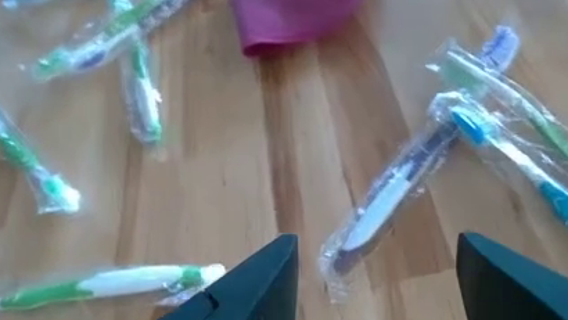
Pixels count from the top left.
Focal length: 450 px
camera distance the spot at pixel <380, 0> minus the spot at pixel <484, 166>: 10.6cm
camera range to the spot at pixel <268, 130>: 29.6cm
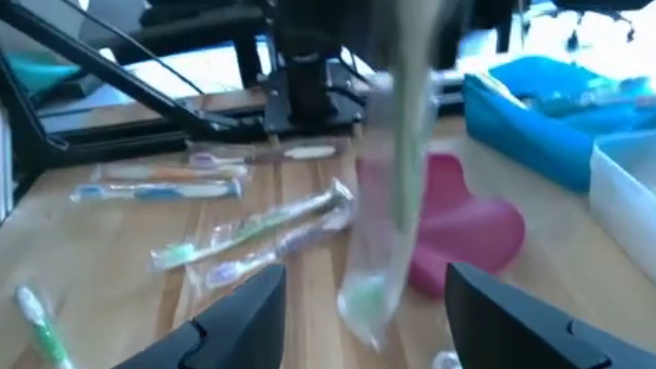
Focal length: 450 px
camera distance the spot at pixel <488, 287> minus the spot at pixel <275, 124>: -48.4cm
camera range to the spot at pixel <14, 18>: 48.2cm
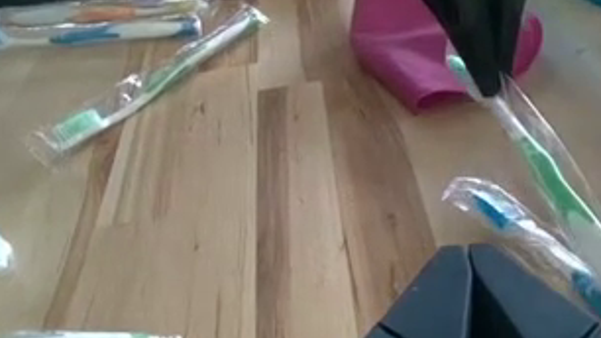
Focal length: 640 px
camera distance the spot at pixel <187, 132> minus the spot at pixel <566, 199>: 12.2cm
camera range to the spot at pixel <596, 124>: 34.9cm
